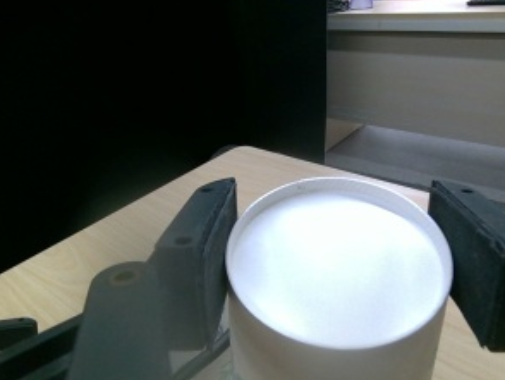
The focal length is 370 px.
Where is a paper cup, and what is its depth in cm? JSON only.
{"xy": [339, 260], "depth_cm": 8.5}
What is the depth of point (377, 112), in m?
1.661
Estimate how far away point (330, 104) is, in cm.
179.4
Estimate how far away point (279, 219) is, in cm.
9.5
